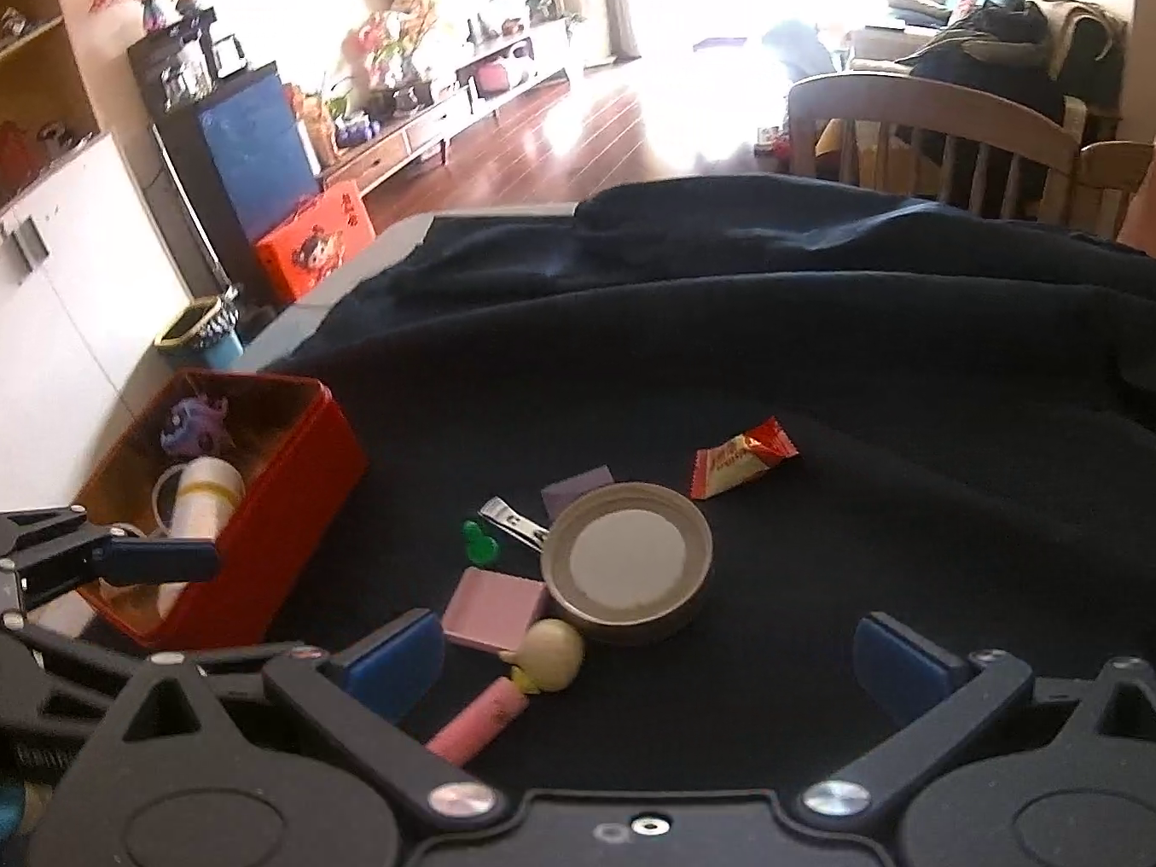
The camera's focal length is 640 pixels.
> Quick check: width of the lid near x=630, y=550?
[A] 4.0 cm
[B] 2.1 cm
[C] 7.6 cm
[C] 7.6 cm
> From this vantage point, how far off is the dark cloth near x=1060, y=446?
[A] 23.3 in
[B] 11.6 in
[B] 11.6 in
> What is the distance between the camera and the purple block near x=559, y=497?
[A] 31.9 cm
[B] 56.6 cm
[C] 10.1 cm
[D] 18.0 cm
[A] 31.9 cm
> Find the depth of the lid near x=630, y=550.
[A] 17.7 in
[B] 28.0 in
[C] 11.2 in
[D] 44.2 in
[C] 11.2 in
